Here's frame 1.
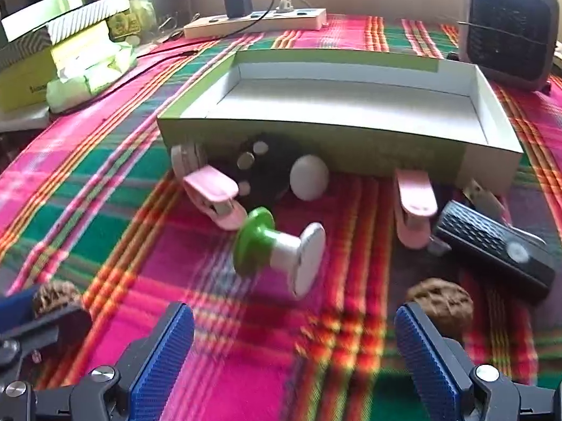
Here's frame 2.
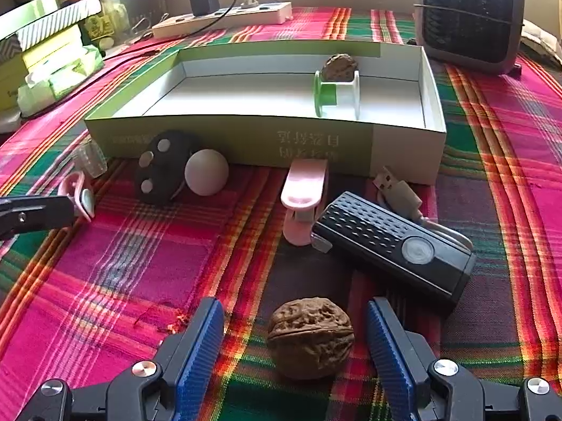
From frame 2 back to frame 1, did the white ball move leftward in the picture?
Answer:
no
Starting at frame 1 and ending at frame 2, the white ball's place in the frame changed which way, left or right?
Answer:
left
